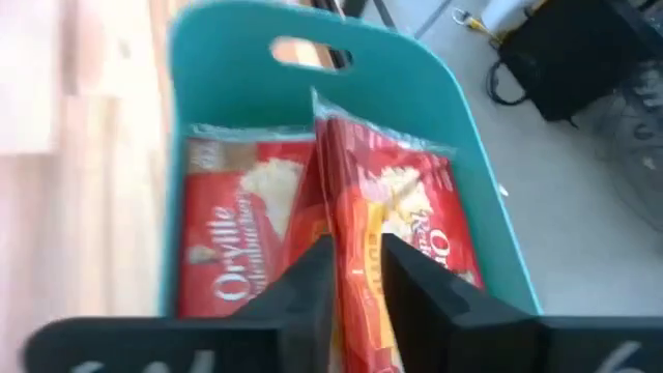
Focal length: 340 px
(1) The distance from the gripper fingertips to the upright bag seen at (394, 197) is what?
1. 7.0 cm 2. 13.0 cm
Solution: 1.
